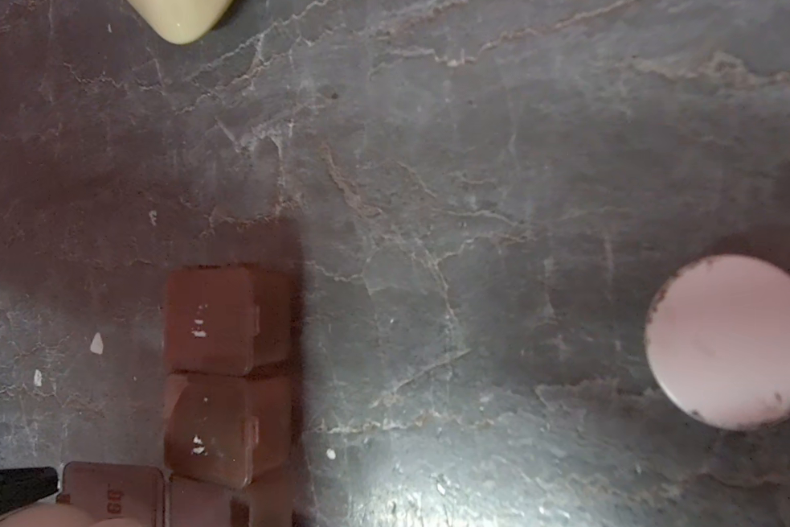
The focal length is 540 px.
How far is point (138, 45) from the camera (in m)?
0.214
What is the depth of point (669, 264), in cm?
12.2
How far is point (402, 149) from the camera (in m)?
0.156
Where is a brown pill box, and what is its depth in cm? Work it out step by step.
Position in the image: (227, 306)
Opposite edges: (165, 320), (291, 320)
Span in the image = 291 - 165 = 126 px
Real span ~ 3.9 cm
Depth = focal length * real span / span in the image = 540 * 3.9 / 126 = 16.7 cm
